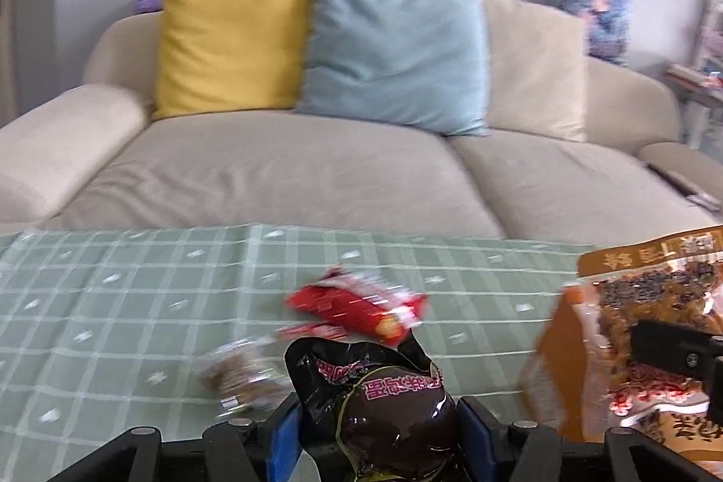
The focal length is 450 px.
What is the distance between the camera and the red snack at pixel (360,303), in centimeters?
Around 42.5 cm.

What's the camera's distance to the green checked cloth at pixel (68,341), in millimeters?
Around 356 mm.

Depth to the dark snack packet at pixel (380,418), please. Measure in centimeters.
I'd estimate 12.6 cm.

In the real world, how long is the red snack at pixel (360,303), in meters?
I'd say 0.121 m.

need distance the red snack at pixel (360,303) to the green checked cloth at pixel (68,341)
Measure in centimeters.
Just about 29.9 cm.

